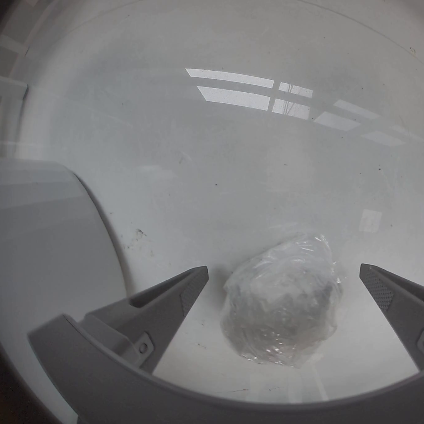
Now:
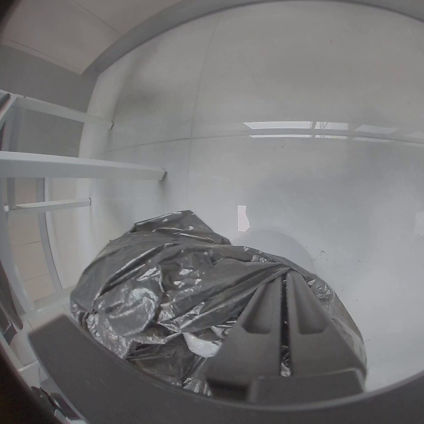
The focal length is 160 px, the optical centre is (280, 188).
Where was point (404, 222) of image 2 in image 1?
[361, 188]
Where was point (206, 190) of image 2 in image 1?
out of view
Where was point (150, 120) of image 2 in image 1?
out of view
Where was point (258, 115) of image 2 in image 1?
out of view
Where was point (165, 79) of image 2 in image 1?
out of view
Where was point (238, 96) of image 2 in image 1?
out of view
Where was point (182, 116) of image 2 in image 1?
out of view
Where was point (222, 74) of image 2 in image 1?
out of view
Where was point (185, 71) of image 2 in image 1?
out of view
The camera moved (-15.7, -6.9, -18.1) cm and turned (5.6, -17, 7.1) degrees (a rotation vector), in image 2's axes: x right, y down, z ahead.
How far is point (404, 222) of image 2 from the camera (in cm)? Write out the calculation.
In image 1: (361, 188)
Lens distortion: too large to triangulate
Depth by eye ≈ 27.8 cm
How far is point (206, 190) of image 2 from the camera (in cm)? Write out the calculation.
In image 1: out of view, so can't triangulate
Depth by eye ≈ 33.1 cm
